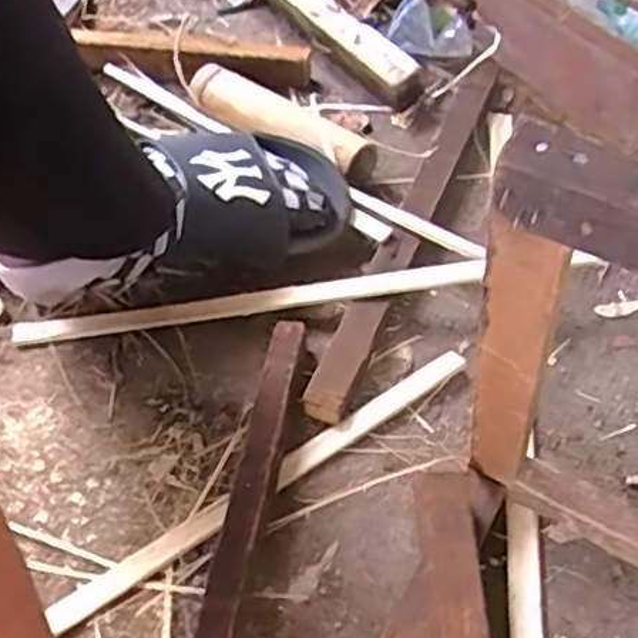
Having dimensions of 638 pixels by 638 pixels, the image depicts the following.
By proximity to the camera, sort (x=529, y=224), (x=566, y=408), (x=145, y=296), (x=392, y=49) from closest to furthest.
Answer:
(x=529, y=224) → (x=566, y=408) → (x=145, y=296) → (x=392, y=49)

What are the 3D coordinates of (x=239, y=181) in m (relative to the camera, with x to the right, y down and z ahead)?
(-0.058, -0.102, 0.604)

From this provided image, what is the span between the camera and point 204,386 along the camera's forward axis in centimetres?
59.8

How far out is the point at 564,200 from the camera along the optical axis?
27.2cm

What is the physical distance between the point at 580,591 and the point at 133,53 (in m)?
0.622

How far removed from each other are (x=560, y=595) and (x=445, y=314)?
22.8 centimetres

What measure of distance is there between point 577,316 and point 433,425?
0.500 ft

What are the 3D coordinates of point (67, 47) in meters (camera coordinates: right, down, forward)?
(-0.124, -0.134, 0.405)

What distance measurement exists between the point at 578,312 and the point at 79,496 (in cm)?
39.3

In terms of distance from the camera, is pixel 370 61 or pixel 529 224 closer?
pixel 529 224

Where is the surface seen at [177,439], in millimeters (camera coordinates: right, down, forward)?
(-99, 84, 568)

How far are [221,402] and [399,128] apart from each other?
32.3 centimetres

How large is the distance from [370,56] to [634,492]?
45.3 centimetres

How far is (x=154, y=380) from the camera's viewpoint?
60.4 cm

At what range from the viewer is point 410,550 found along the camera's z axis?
510mm

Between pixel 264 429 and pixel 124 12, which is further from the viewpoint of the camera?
pixel 124 12

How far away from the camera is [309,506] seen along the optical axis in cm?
53.6

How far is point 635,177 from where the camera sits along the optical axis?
27.0 centimetres

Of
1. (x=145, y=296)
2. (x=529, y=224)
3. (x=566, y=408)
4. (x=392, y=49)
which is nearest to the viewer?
(x=529, y=224)

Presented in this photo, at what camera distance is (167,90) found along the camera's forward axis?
77.5 cm

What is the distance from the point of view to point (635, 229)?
0.880 feet

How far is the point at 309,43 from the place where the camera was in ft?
2.657
